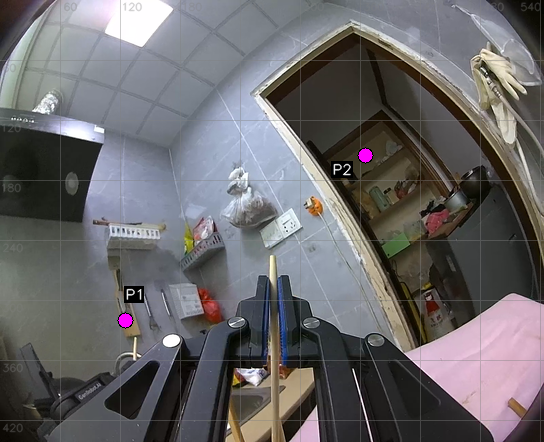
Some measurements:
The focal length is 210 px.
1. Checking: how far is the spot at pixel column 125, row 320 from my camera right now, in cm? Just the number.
61
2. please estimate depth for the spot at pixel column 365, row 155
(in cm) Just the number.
190
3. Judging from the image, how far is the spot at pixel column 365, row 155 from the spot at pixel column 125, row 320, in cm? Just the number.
229
